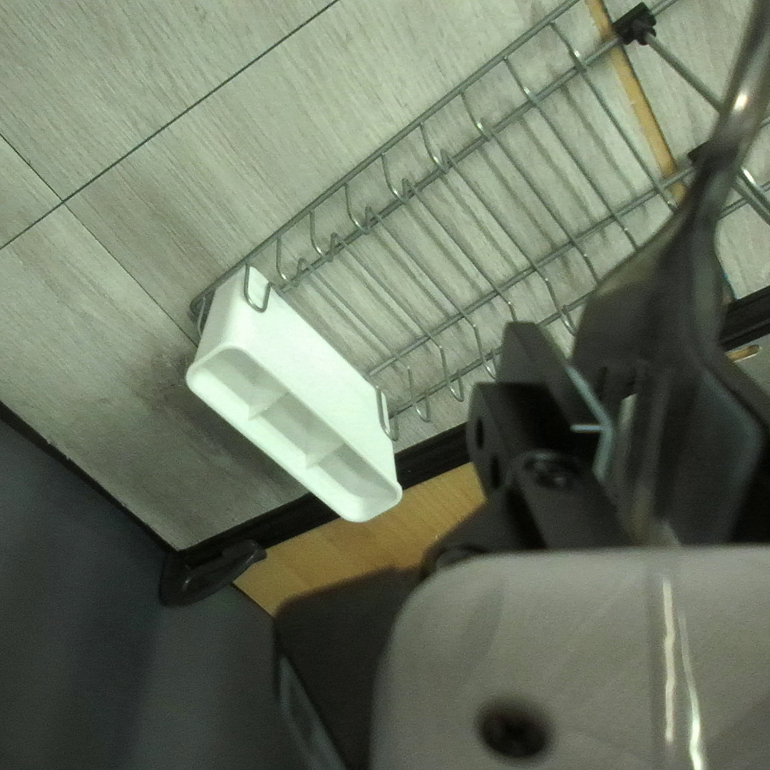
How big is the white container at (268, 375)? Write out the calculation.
True size ≈ 16.3 cm
Edge pixels: (208, 314), (397, 502)
Apparent size = sqrt((397 - 208)^2 + (502 - 314)^2) = 267 px
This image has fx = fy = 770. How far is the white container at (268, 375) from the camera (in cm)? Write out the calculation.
Distance = focal length * true size / apparent size = 770 * 16.3 / 267 = 47.0 cm
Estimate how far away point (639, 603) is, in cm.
7.5
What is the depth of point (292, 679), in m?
0.096
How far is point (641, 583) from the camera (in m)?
0.078
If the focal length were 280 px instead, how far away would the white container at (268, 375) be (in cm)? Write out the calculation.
Distance = focal length * true size / apparent size = 280 * 16.3 / 267 = 17.1 cm
